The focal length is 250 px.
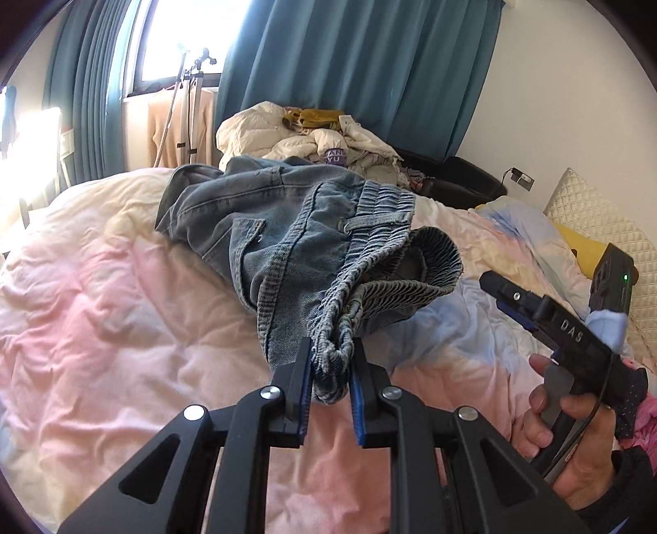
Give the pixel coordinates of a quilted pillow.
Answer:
(603, 222)

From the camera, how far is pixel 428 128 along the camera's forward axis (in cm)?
147.5

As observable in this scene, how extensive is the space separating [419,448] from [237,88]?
1544mm

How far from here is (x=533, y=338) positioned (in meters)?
0.416

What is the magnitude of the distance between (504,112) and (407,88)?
2.387 ft

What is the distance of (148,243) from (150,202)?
0.106 m

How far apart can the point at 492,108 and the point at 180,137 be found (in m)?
2.065

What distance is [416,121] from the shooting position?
4.658ft

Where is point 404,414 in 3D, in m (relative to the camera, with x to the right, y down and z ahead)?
(0.024, 0.041, 0.067)

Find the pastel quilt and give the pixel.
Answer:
(102,312)

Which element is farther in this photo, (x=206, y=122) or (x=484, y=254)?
(x=206, y=122)

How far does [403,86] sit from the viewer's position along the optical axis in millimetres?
1175

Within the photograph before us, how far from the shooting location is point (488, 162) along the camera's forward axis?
1368mm

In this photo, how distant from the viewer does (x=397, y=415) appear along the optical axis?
0.224 ft

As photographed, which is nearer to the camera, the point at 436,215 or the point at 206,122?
the point at 436,215

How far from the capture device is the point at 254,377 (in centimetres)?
22.9

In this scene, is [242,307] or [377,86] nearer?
[242,307]

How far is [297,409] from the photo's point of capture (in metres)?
0.074

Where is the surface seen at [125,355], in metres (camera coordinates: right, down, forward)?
(-0.208, 0.077, 0.188)
